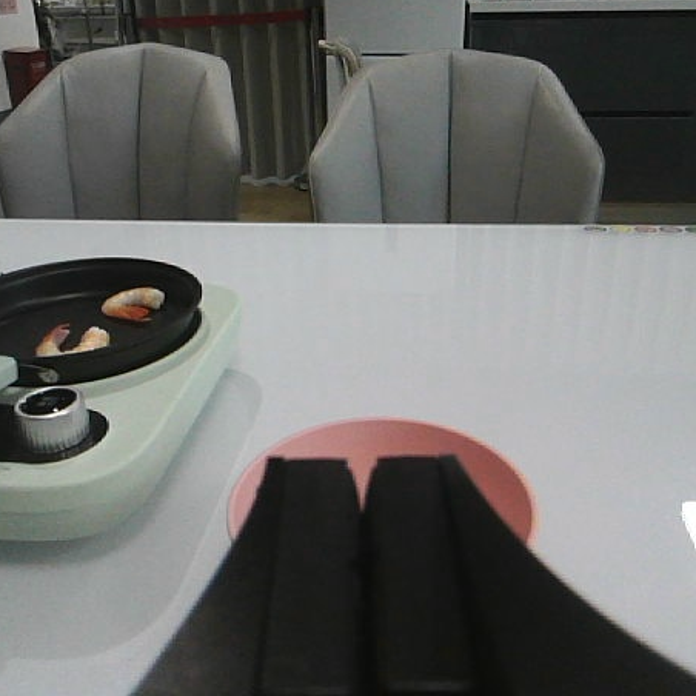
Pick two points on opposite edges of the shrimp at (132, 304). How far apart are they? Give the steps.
Physical size: about 4.1 cm
Endpoints: (103, 304), (162, 304)
Apparent size = 162 - 103 = 59 px
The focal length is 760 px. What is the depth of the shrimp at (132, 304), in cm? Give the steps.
Distance from the camera = focal length * physical size / apparent size = 760 * 4.1 / 59 = 52.8 cm
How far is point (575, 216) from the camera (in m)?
1.225
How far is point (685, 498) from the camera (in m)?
0.435
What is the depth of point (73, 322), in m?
0.531
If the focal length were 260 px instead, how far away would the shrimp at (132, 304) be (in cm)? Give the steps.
Distance from the camera = focal length * physical size / apparent size = 260 * 4.1 / 59 = 18.1 cm
